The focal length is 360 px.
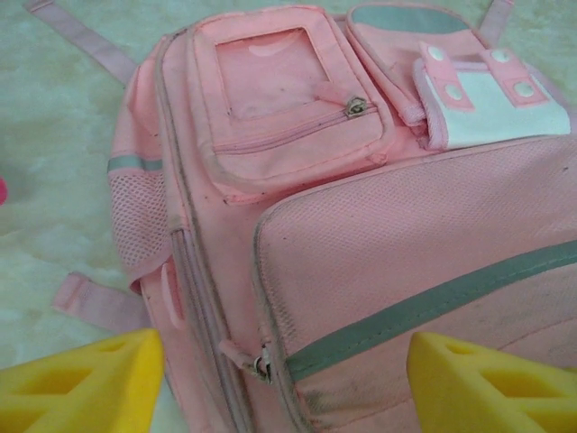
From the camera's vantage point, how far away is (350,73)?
236mm

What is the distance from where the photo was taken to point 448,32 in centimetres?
28.2

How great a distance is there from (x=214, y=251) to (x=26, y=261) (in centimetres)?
15.4

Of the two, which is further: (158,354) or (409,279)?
(409,279)

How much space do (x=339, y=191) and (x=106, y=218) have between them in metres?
0.189

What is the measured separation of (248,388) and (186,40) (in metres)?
0.235

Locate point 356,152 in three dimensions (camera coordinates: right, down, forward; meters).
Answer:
(0.042, -0.038, 0.200)

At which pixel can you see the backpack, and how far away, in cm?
[360, 225], 17.8 cm

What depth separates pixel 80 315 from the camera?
241 mm

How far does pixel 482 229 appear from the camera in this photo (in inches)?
7.18

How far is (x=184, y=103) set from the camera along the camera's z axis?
241 millimetres

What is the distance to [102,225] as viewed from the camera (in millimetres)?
271

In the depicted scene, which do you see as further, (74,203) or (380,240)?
(74,203)

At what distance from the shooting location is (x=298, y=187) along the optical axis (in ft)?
0.658

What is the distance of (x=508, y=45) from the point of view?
434mm

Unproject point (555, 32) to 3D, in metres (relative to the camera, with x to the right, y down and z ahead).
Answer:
(0.356, -0.244, 0.458)

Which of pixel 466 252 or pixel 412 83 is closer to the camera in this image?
pixel 466 252

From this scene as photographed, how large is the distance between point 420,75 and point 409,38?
62 mm
